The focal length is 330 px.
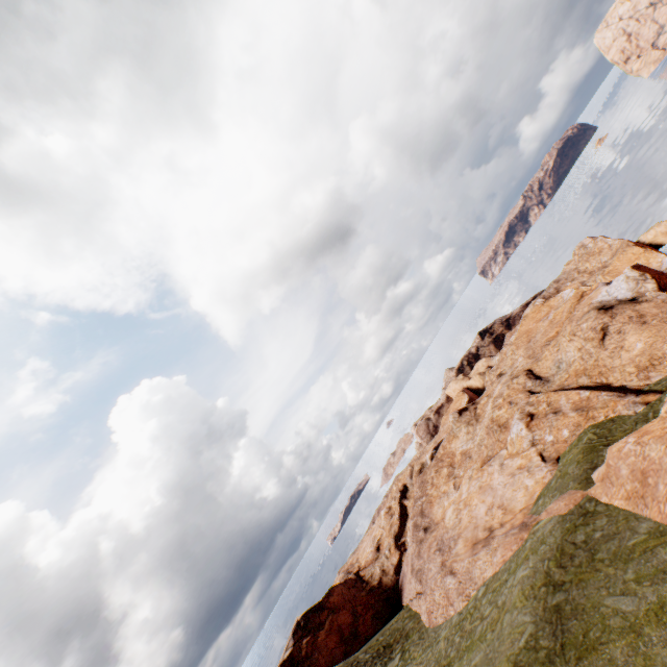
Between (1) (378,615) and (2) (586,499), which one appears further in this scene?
(1) (378,615)

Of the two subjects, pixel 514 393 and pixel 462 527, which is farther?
pixel 514 393

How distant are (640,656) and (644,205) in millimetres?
82955

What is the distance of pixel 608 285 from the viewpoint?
29.1 metres

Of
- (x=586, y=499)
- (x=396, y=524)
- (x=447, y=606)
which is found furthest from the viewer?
(x=396, y=524)

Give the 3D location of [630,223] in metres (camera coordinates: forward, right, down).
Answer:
(66.00, 58.68, -21.76)

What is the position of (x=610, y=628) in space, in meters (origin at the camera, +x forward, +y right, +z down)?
(10.20, 8.47, 9.04)

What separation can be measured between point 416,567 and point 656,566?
91.8 ft

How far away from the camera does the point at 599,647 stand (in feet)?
32.8

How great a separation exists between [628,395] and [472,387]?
56.0 m

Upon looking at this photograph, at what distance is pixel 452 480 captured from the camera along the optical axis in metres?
41.6

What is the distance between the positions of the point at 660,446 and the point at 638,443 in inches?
43.7

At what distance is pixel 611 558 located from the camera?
12445 millimetres

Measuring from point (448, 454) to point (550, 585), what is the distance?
36.9m

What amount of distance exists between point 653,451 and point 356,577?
5260 cm

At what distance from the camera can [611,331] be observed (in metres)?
26.0

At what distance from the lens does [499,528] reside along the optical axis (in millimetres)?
24344

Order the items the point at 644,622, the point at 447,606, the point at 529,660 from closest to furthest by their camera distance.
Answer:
the point at 644,622, the point at 529,660, the point at 447,606

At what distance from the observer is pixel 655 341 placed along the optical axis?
2280 centimetres

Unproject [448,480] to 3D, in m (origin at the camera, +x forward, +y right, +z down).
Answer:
(42.44, 14.65, 18.77)

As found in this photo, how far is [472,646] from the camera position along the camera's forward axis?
1606 centimetres

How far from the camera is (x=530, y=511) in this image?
21.7m
